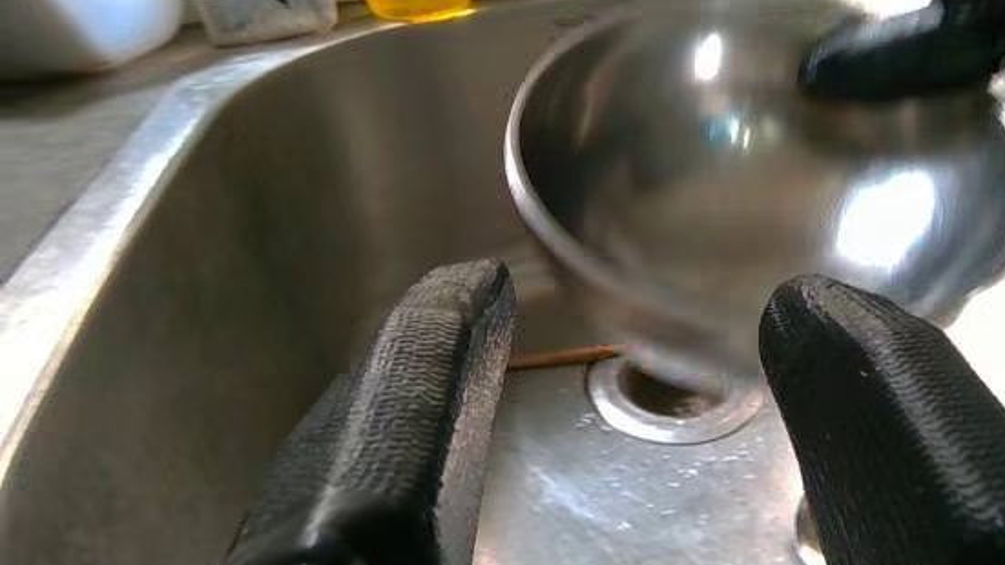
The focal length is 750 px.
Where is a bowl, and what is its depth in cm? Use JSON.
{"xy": [679, 181], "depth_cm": 27.6}
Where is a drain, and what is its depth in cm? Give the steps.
Pixel: (646, 409)
Endpoints: (587, 391), (747, 419)
Size in pixels = sqrt((747 - 587)^2 + (419 - 391)^2) = 162 px
Real size ≈ 9.4 cm
Distance = focal length * real size / size in pixels = 750 * 9.4 / 162 = 43.5 cm
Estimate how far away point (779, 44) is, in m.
0.276
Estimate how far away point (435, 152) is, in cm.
47.6
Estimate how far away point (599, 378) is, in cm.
45.3
